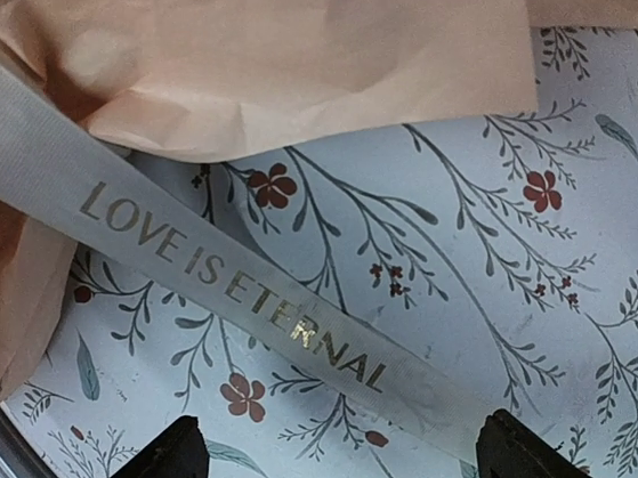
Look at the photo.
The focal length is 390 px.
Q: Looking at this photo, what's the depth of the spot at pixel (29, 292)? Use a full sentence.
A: In this image, the depth of the spot at pixel (29, 292) is roughly 3.4 in.
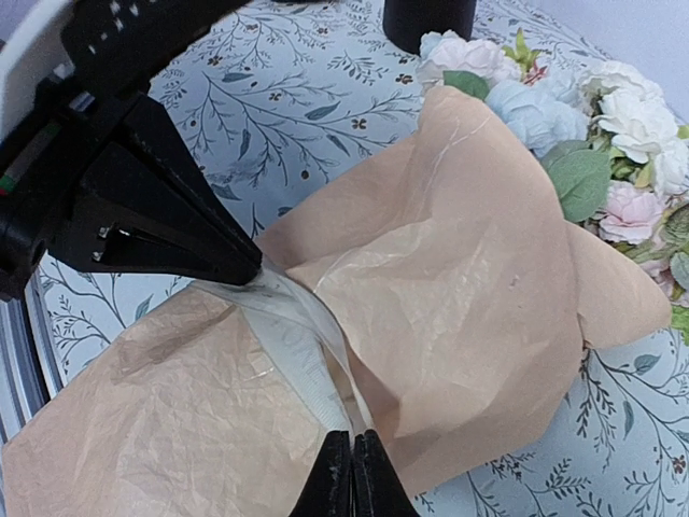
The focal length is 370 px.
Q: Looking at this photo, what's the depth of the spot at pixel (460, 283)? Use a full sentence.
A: In this image, the depth of the spot at pixel (460, 283) is roughly 4.8 in.
